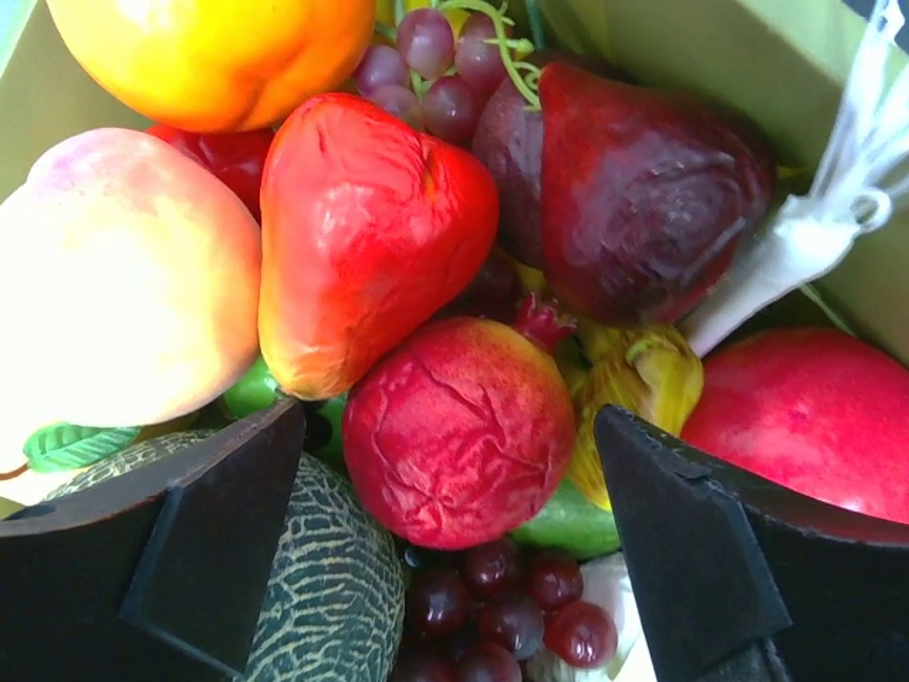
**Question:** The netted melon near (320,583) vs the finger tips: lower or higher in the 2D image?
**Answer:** In the 2D image, the netted melon near (320,583) appears lower than the finger tips.

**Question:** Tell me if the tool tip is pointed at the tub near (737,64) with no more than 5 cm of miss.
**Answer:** nope

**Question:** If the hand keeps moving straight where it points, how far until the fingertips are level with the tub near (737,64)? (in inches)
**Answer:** 1.4 in.

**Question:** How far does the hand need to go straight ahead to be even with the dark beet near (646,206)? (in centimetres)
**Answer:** Looks like 1.4 cm.

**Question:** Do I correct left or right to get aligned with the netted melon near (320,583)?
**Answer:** Left.

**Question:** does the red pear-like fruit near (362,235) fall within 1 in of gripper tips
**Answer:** nope

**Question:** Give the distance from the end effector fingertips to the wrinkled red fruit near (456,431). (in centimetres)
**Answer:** I estimate 1.8 cm.

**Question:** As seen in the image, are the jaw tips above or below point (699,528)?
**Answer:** The jaw tips appear above point (699,528) in the image.

